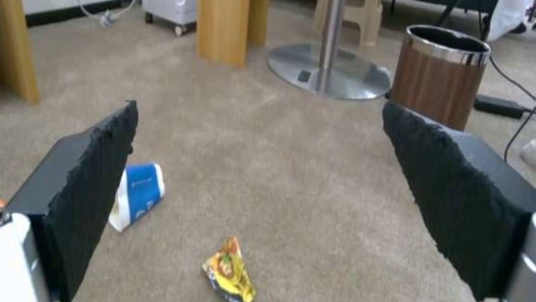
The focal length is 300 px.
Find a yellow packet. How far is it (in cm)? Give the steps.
Location: (228, 272)
Endpoints: (210, 281), (245, 268)
Apparent span = sqrt((245 - 210)^2 + (281 - 268)^2) = 37 px
True span: about 6.3 cm
Depth = focal length * true span / apparent span = 300 * 6.3 / 37 = 51.1 cm
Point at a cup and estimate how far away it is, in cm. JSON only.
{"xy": [137, 194], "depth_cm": 61.6}
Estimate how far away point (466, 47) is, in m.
0.93
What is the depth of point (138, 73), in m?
1.20
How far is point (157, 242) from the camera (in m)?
0.59
